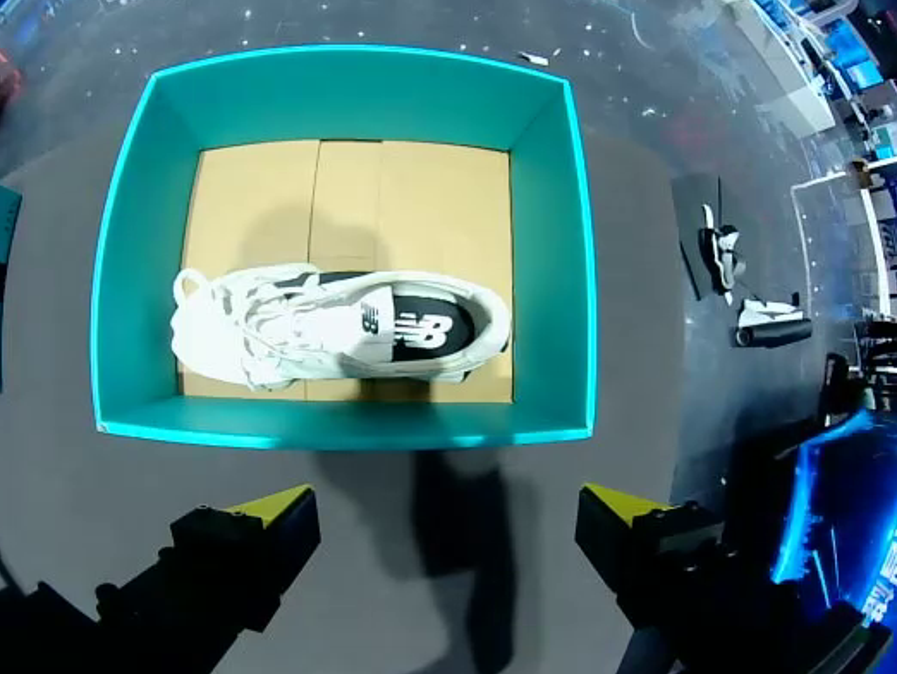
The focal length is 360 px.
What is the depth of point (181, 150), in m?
0.25
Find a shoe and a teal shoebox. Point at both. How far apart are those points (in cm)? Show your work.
Shoe: at (265, 327), depth: about 24.6 cm
Teal shoebox: at (327, 93), depth: about 24.7 cm
Gap in the image plane: about 21.5 cm
Depth gap = 24.7 - 24.6 = 0.1 cm
Total distance = sqrt(gap in the image plane^2 + depth gap^2) = sqrt(21.5^2 + 0.1^2) = 21.5 cm
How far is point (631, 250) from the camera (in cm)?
41.4
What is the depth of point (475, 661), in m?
0.39
